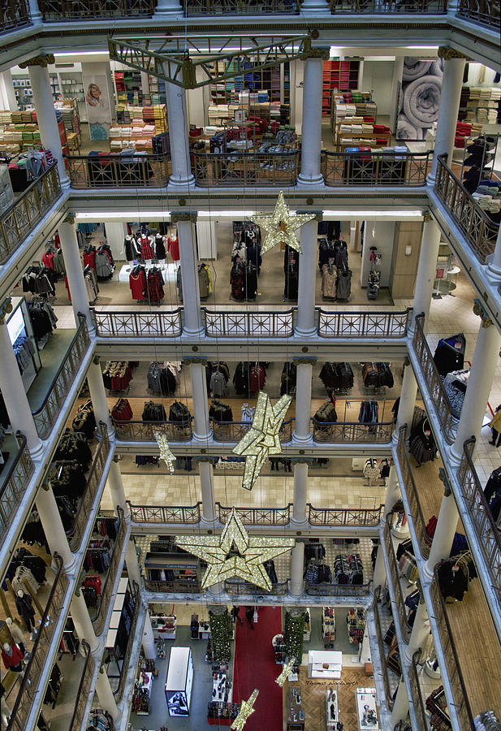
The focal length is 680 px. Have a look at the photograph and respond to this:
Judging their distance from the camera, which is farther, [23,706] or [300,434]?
[300,434]

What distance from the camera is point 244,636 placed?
20531 mm

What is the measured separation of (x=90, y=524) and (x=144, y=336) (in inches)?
160

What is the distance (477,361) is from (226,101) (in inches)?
678

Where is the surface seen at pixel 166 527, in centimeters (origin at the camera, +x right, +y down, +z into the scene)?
(-215, 413, 1734)

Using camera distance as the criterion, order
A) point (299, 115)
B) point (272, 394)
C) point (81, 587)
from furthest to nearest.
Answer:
1. point (299, 115)
2. point (272, 394)
3. point (81, 587)

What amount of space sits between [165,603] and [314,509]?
541cm

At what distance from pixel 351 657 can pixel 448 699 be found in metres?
10.3

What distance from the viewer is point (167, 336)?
14.7 m

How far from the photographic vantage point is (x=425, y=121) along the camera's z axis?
59.8ft

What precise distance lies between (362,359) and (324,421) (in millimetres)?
2010

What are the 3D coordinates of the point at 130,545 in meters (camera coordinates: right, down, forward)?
(-3.13, 4.68, 17.72)

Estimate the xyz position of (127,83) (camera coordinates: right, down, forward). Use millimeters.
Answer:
(-4744, -10846, 26172)

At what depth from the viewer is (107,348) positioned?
49.2 ft

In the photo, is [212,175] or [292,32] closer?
[292,32]

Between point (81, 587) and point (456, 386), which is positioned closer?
point (456, 386)

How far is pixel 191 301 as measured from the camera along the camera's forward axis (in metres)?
14.3

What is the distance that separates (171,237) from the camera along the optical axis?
19.0 m

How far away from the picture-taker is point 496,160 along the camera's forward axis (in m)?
15.9

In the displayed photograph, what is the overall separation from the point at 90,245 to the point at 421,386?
35.2 ft

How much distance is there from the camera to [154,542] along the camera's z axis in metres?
19.0

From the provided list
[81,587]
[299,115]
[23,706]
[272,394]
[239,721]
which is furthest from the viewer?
[299,115]

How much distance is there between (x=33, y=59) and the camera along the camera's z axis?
1176 centimetres
